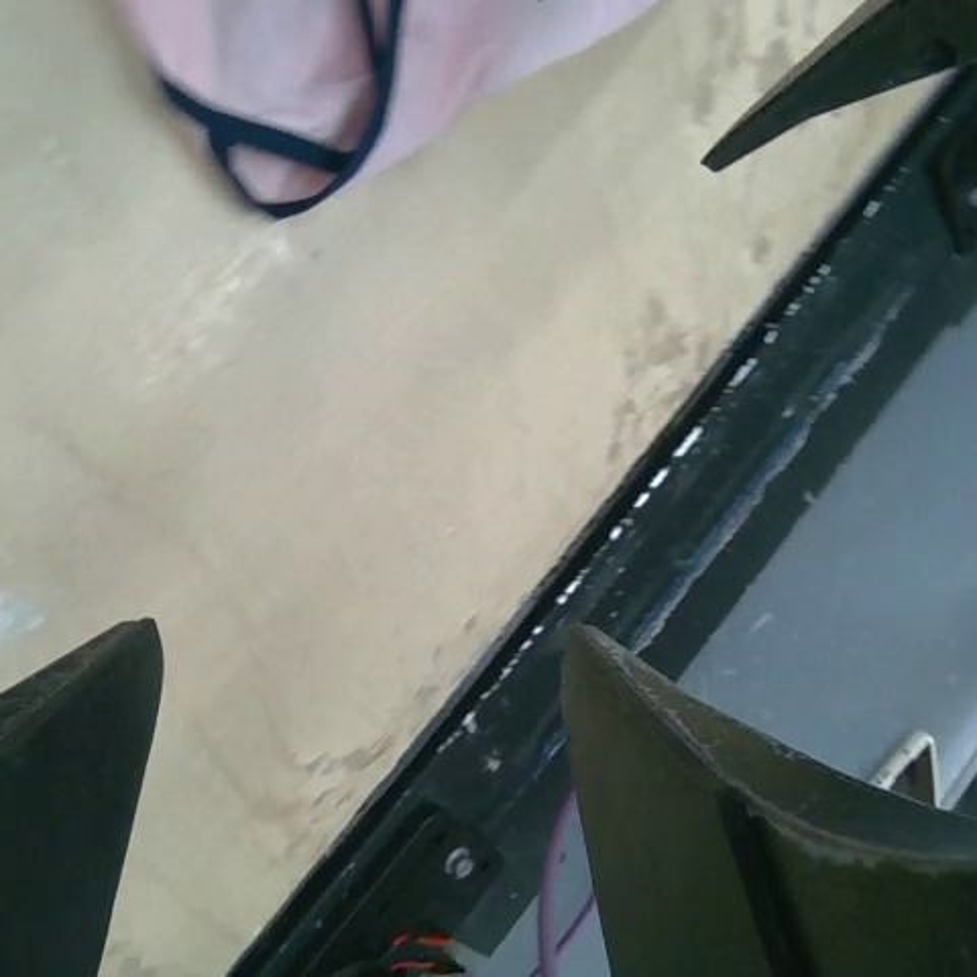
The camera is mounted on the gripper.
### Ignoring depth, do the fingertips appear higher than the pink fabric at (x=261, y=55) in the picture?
No.

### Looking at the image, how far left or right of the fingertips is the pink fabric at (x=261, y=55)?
3.4 cm to the left, more or less.

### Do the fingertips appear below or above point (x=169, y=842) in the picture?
In the picture, the fingertips are above point (x=169, y=842).

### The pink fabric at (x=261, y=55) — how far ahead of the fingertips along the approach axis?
Close to 18.7 cm.

